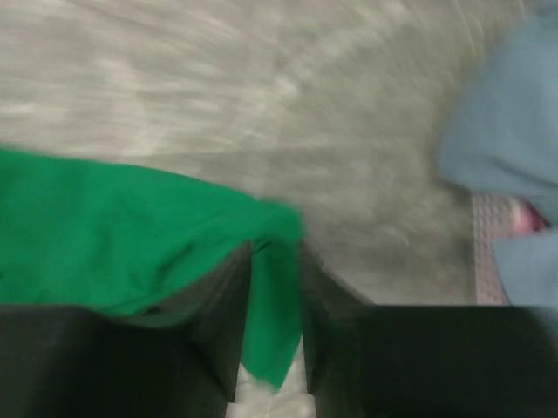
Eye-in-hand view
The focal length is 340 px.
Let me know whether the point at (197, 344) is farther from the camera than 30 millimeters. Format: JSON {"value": true}
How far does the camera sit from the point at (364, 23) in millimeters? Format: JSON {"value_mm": 342}
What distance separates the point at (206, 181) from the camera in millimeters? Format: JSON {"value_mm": 310}
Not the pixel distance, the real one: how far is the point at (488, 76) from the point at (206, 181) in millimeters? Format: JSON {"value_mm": 249}
